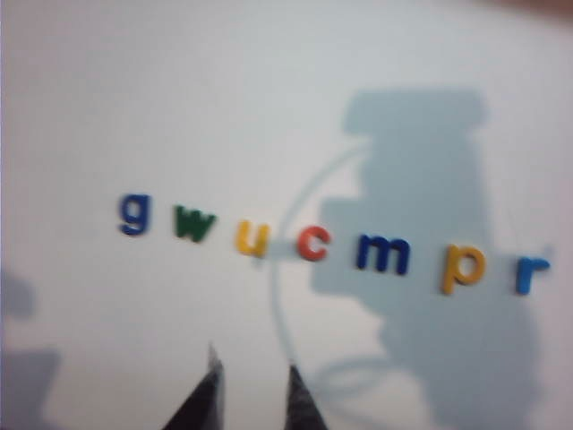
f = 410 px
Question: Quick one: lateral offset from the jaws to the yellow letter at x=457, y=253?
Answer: Looks like 113 mm to the right.

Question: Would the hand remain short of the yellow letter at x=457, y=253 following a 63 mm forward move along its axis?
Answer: Yes

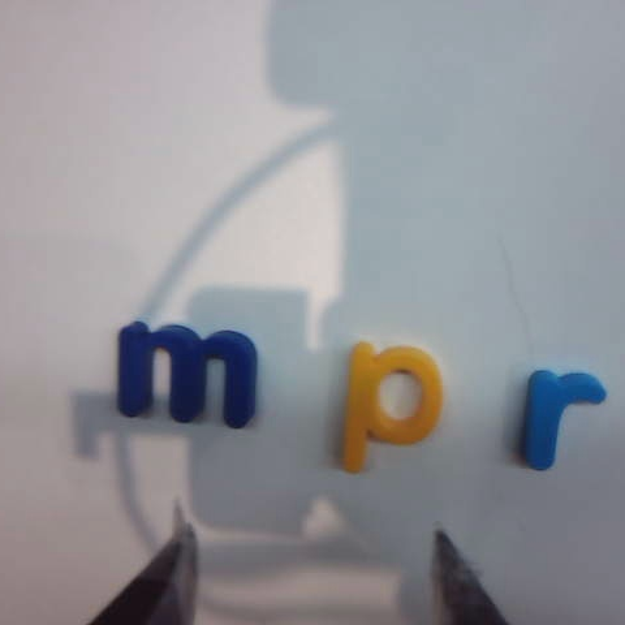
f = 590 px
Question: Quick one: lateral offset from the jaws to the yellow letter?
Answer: Looks like 8 mm to the right.

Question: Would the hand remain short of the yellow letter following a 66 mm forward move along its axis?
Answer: No

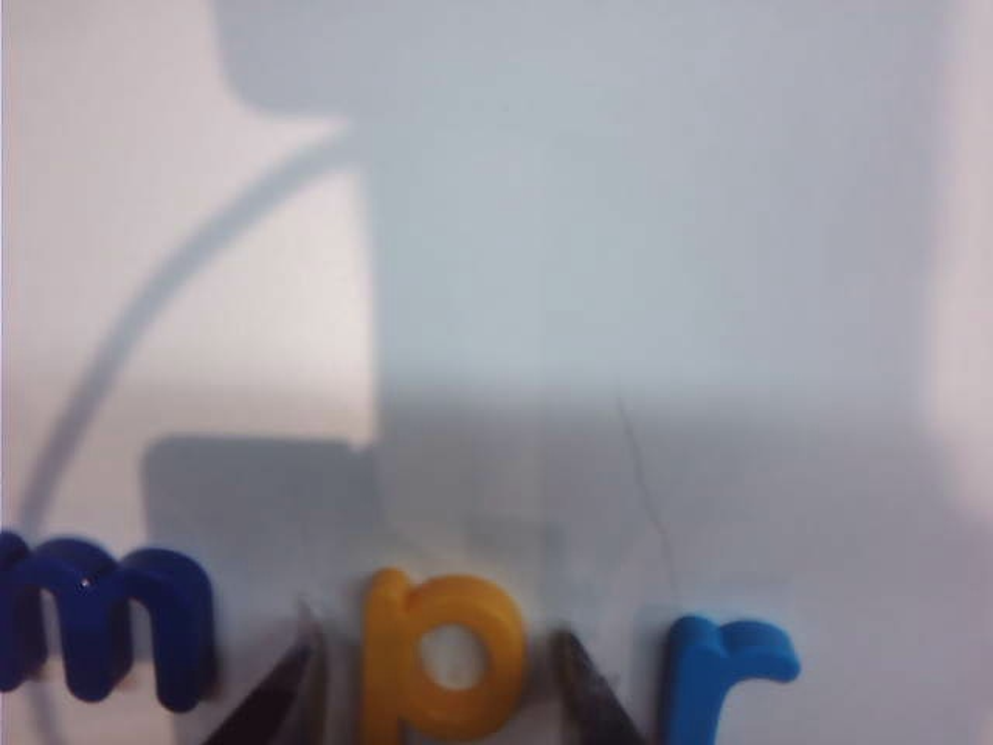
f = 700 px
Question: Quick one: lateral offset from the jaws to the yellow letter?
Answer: Looks like 6 mm to the left.

